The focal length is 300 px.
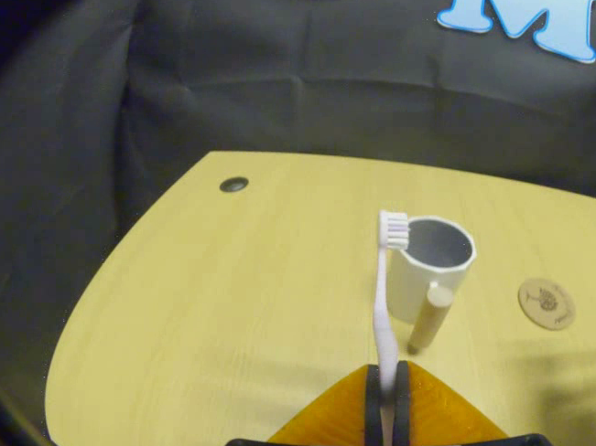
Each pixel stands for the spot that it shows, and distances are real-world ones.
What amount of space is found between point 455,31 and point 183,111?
2.500 feet

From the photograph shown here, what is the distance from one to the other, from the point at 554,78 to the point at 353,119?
0.51 metres

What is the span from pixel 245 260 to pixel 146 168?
0.84m

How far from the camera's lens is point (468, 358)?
230 millimetres

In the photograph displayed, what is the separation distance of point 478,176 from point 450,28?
0.41m

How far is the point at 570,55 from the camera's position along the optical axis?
33.5 centimetres

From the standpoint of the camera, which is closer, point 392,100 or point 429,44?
point 429,44

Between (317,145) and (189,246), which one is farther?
(317,145)

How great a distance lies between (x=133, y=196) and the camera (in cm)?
108.4

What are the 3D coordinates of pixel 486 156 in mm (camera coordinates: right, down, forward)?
(450, -199, 596)

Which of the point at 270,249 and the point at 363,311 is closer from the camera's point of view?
the point at 363,311

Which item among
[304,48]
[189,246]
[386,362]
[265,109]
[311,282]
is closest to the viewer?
[386,362]

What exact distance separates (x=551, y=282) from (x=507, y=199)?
0.851 ft

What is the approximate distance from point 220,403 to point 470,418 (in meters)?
0.25

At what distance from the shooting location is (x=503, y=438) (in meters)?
0.05

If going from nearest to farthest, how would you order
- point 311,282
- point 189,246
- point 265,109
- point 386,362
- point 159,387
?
point 386,362, point 159,387, point 311,282, point 189,246, point 265,109

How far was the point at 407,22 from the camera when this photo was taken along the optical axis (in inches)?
18.70

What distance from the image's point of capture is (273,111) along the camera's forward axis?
71.8 centimetres

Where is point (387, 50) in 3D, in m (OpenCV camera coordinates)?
(0.167, -0.449, 0.536)

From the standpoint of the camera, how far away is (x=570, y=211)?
438 mm

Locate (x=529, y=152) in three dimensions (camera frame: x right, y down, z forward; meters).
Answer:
(0.550, -0.218, 0.537)

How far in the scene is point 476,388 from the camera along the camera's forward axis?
0.20 metres

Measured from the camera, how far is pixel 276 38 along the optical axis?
591 mm
